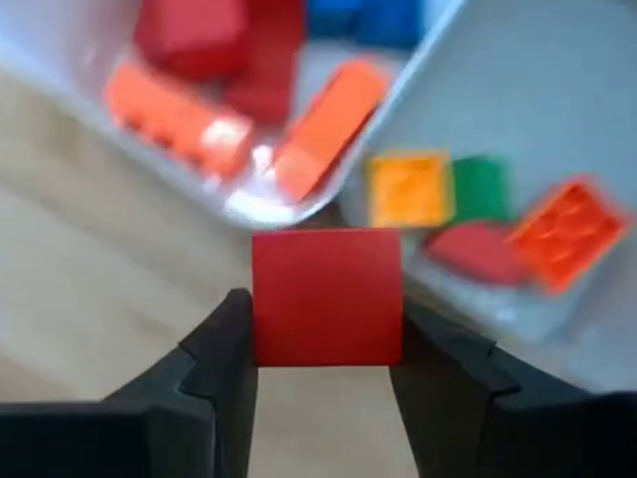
- Should the photographer's focus distance for the blue block located at (x=334, y=13) be set farther or nearer compared with that for the small red square plastic block located at (x=327, y=276)?
= farther
- Which direction should the small red square plastic block located at (x=327, y=276) be pushed, toward the camera or away from the camera, so it ends up the same distance from the lens as the small yellow block located at (x=409, y=177)?
= away from the camera
